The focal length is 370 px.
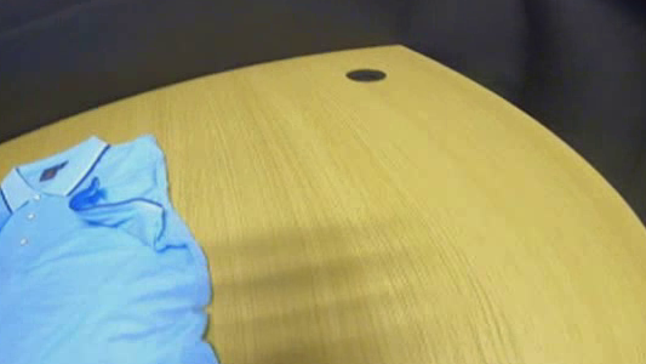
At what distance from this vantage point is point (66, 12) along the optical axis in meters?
0.377

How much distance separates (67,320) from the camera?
0.218 meters

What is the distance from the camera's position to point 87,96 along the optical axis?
1.715ft

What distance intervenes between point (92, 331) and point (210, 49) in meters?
0.517

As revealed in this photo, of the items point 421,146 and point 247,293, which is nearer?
point 247,293

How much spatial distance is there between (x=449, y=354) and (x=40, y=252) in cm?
38.9

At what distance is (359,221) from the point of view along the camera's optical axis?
0.319 metres

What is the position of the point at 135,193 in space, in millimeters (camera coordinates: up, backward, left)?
(-10, -348, 194)

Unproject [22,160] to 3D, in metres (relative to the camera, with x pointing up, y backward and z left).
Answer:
(0.065, -0.430, 0.449)

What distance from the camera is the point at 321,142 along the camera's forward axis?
0.418 m

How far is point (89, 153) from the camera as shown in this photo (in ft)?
1.364

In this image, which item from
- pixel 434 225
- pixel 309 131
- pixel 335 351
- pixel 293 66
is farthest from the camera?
pixel 293 66

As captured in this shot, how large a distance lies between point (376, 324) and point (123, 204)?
0.274m

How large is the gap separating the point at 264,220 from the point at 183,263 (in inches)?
3.32

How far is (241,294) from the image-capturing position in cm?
25.8

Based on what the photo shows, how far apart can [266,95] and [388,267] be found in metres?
0.352

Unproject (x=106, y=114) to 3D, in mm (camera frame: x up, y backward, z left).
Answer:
(143, -523, 338)

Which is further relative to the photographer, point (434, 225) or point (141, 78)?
point (141, 78)

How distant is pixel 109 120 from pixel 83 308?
38.5cm

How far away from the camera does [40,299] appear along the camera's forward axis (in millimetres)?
233

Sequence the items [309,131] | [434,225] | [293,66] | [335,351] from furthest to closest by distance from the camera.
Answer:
[293,66] > [309,131] > [434,225] > [335,351]

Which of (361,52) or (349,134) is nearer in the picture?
(349,134)

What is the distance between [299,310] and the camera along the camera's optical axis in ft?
0.818
